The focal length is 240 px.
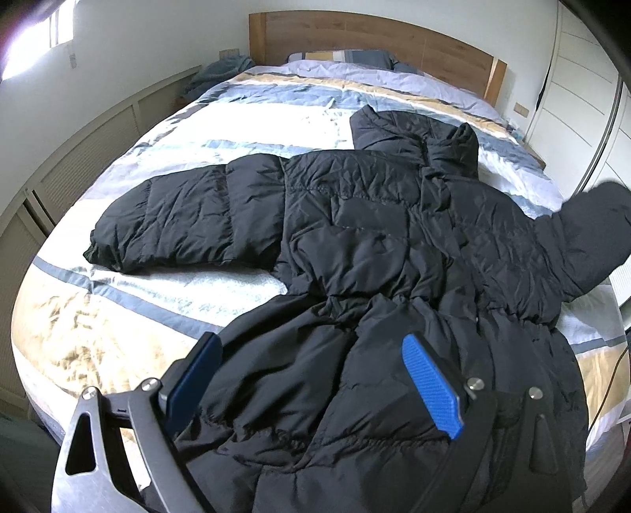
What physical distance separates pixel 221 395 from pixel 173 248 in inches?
7.49

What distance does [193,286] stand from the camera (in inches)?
10.85

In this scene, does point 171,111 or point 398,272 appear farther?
point 171,111

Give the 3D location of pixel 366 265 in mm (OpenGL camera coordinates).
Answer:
(56, 0, -247)

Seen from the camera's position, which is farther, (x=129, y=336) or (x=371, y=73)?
(x=371, y=73)

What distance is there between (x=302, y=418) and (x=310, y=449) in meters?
0.03

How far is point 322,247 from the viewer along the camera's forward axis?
258 millimetres

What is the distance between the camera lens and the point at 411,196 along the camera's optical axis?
35.9 cm

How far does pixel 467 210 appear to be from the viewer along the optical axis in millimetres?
355

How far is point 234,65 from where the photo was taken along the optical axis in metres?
1.08

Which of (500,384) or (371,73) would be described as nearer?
(500,384)

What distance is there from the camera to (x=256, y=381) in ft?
0.60

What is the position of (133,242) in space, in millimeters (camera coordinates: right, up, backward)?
(-246, 33, -267)

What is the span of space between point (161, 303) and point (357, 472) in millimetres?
278

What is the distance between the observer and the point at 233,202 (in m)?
0.32

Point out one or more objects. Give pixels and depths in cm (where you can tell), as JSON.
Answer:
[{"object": "black puffer jacket", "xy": [366, 252], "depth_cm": 25.7}, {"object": "wooden headboard", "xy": [375, 38]}, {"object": "thin cable", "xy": [610, 383]}, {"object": "striped bed", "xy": [165, 308], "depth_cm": 25.6}]

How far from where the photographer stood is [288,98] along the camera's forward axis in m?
0.75

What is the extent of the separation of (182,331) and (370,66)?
5.439 ft
